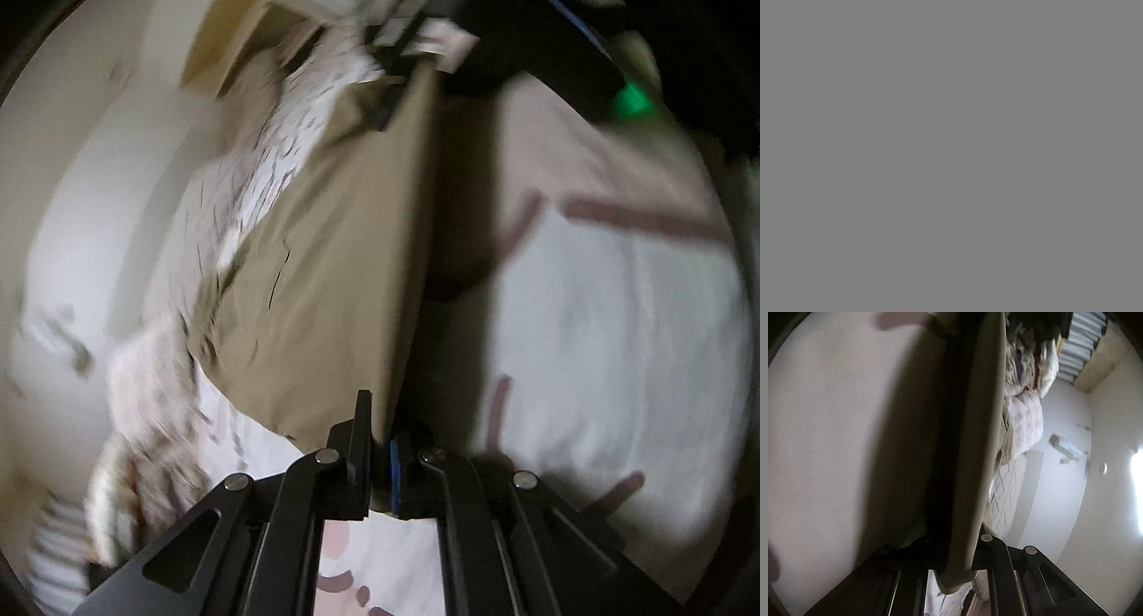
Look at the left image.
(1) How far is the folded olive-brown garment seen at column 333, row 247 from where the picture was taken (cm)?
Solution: 18.3 centimetres
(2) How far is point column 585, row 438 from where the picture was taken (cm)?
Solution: 6.8 centimetres
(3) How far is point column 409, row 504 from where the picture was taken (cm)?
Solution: 6.4 centimetres
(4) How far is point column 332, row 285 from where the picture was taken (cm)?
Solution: 17.4 centimetres
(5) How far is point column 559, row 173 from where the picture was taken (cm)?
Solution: 9.2 centimetres
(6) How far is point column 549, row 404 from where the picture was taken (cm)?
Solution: 8.1 centimetres
